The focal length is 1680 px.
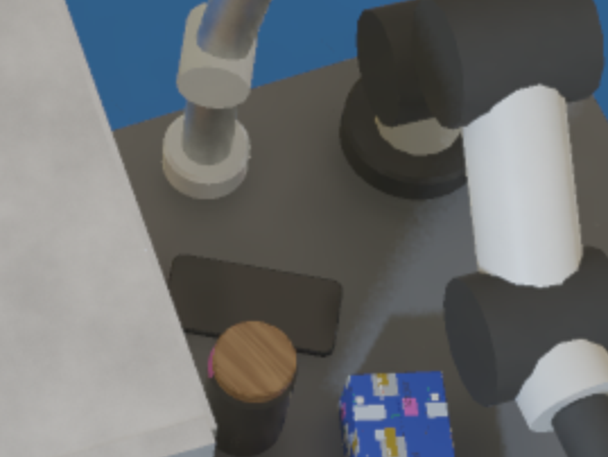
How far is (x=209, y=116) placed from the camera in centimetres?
139.9

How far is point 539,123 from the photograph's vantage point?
125.8cm

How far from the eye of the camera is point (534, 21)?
1.245 m

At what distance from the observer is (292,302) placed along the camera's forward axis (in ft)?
4.733

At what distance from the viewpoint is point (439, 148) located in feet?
4.900

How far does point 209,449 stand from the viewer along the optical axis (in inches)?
35.27
